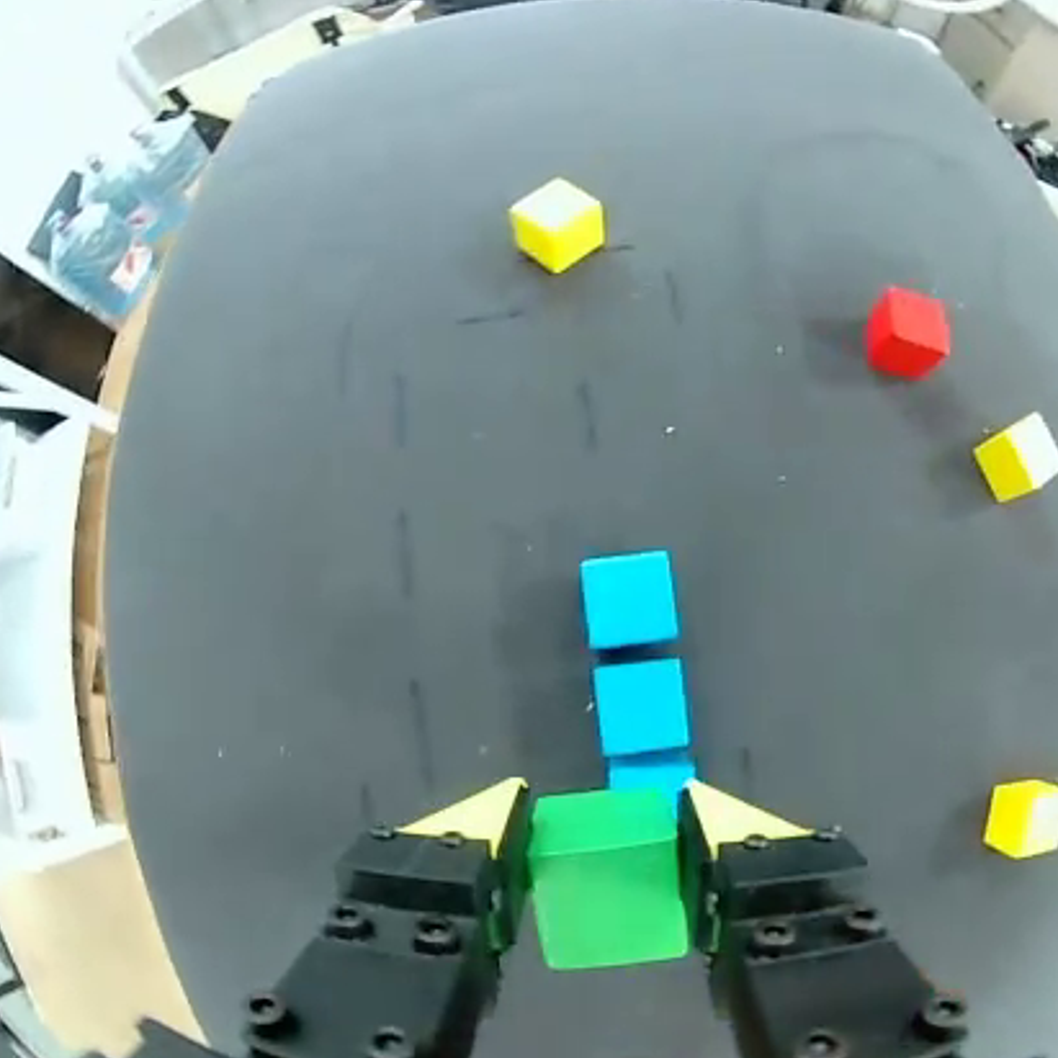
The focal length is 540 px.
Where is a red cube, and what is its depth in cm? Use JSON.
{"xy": [907, 333], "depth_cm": 19.3}
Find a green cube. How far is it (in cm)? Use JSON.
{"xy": [606, 843], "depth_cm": 9.3}
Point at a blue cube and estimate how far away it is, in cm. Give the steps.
Position in the image: (626, 590)
Endpoints: (623, 554), (634, 644)
Size in pixels = sqrt((634 - 623)^2 + (644 - 554)^2) = 91 px
Actual size ≈ 3.1 cm
Depth = focal length * actual size / size in pixels = 540 * 3.1 / 91 = 18.4 cm
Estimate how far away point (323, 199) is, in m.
0.25
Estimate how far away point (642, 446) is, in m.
0.22
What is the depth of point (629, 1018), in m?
0.20
